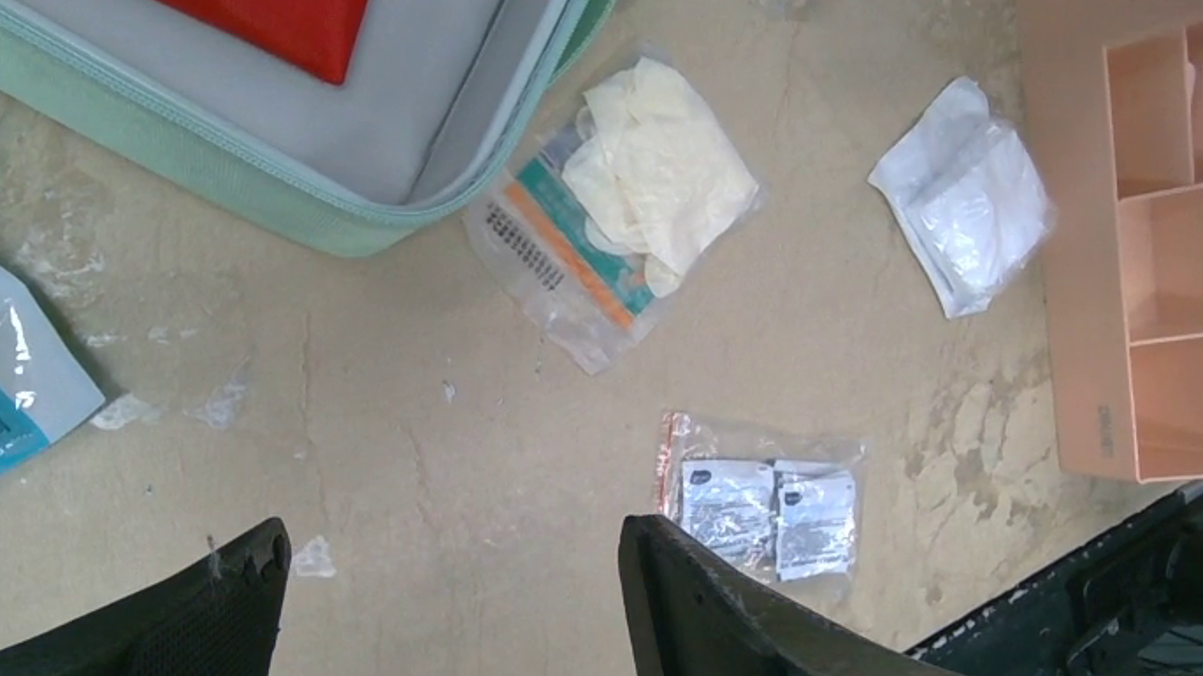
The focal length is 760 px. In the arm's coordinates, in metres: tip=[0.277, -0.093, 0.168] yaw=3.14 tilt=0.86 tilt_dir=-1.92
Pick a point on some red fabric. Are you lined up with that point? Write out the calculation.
Red fabric: pixel (324, 16)
Going straight down, the gripper lands at: (337, 454)
Error right in the picture ≈ -0.009 m
Error up in the picture ≈ 0.154 m
Picture right, in the arm's axes = (cos(yaw), sin(yaw)) = (cos(3.14), sin(3.14)) = (-1.000, 0.002)
Picture up, in the arm's axes = (-sin(yaw), cos(yaw)) = (-0.002, -1.000)
Move = error right × picture right + error up × picture up = -0.009 × (-1.000, 0.002) + 0.154 × (-0.002, -1.000) = (0.009, -0.154) m
Target = tip + move = (0.277, -0.093) + (0.009, -0.154) = (0.286, -0.247) m
Length of the move = √(0.009² + (-0.154)²) = 0.154 m
Lined up (within 0.02 m)? 0.154 ≥ 0.02, so no
